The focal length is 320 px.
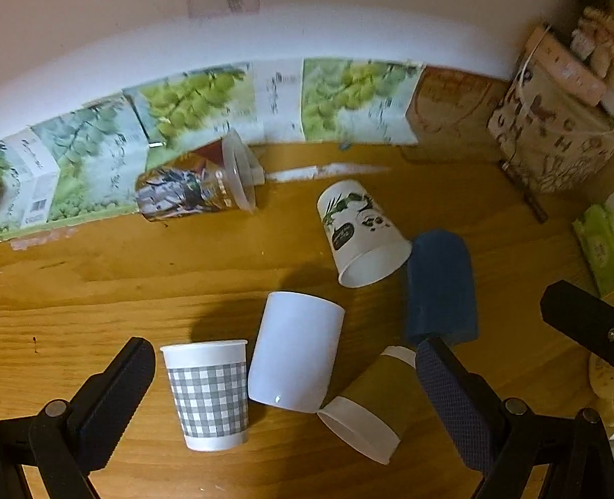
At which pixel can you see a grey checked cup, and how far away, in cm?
(210, 394), 19.9 cm

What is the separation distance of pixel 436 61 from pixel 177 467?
20.93 inches

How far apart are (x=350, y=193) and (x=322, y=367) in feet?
0.513

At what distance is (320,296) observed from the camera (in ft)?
0.986

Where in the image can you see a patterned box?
[553,138]

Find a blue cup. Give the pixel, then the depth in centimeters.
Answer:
(440,287), 25.3 centimeters

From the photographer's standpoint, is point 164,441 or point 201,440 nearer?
point 201,440

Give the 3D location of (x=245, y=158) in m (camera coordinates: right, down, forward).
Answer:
(-0.070, -0.106, 0.351)

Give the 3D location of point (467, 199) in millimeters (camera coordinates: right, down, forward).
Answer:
(208, -63, 366)

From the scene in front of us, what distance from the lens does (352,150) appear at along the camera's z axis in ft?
1.264

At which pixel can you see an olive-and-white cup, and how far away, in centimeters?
(371, 407), 20.1 centimeters

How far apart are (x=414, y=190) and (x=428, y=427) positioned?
0.872 feet

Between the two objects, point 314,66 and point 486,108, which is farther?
point 486,108

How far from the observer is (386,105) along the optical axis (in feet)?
1.284

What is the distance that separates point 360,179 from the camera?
0.365 meters

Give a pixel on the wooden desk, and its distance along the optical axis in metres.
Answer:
(77, 287), 0.282 metres

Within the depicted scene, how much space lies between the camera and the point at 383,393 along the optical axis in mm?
209

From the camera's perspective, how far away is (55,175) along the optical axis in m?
0.346

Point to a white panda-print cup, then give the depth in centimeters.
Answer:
(361, 233), 26.0 centimeters

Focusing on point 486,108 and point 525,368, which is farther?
point 486,108

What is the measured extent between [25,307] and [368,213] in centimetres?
40.6

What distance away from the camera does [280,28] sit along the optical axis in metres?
0.269

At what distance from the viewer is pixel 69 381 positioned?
23.7cm
